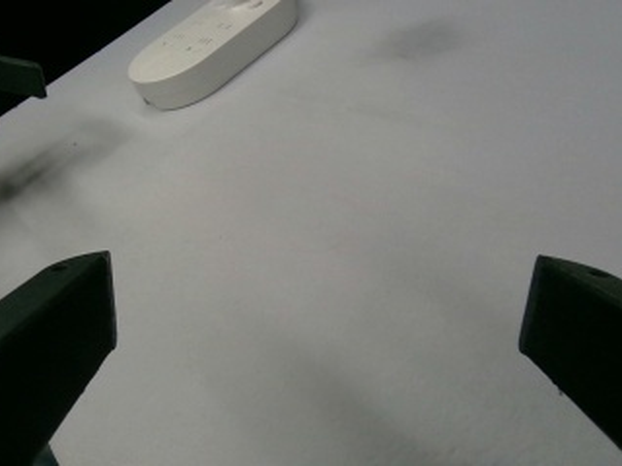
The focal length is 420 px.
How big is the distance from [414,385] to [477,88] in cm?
18.6

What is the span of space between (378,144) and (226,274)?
0.389 feet

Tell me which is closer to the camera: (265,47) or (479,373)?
(479,373)

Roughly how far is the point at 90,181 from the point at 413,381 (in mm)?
292

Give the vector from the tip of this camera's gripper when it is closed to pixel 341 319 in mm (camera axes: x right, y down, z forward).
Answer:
(15, 30, 79)

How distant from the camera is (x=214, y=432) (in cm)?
17.5

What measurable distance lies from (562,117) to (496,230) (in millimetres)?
80

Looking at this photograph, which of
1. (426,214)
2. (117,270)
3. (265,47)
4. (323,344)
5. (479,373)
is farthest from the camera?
(265,47)

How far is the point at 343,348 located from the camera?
0.599ft

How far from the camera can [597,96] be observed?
23.2 centimetres

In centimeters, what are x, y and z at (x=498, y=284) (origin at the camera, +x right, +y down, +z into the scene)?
(7.7, 2.1, 18.2)

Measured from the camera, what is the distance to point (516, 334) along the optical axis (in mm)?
167

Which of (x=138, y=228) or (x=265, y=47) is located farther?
(x=265, y=47)

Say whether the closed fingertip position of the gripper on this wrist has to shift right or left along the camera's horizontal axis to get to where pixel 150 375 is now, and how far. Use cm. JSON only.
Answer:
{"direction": "left", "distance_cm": 7.8}

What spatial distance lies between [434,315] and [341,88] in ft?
0.623

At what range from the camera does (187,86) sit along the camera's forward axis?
0.346 meters

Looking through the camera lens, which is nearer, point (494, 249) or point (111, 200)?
point (494, 249)

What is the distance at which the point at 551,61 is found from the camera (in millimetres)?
259

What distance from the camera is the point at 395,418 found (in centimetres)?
16.0

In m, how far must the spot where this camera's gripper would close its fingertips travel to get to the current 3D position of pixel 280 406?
0.089

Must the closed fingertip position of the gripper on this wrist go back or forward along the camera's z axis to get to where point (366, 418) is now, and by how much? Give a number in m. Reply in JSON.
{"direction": "forward", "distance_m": 0.050}

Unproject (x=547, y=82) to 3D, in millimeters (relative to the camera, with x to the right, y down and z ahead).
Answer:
(132, -85, 249)

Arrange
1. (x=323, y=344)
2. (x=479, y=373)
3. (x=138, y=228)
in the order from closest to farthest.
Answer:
(x=479, y=373) < (x=323, y=344) < (x=138, y=228)

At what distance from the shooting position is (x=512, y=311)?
0.173m

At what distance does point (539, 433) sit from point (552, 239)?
8.1 cm

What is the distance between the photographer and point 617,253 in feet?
0.579

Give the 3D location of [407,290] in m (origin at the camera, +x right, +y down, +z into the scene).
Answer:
(0.042, 0.026, 0.192)
